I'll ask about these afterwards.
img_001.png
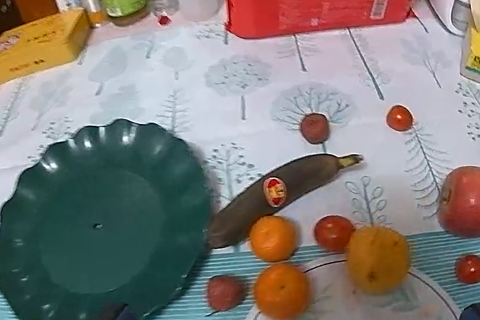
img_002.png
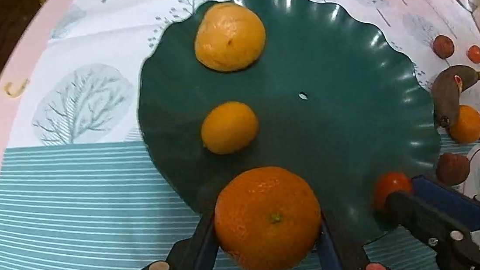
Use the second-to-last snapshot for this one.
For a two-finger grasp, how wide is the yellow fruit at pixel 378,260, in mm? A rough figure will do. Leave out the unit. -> 53
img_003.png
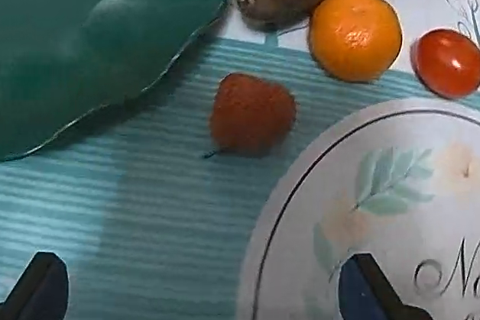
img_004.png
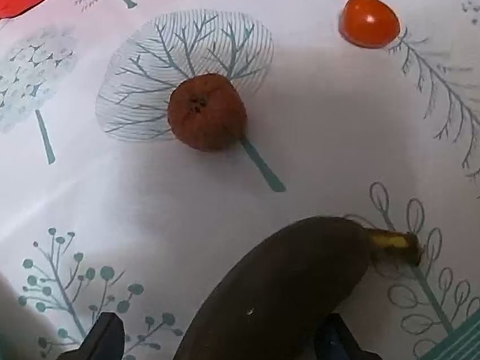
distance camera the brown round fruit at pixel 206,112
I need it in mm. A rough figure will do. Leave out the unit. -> 124
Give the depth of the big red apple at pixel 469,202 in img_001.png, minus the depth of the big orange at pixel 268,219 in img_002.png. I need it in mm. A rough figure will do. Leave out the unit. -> 205
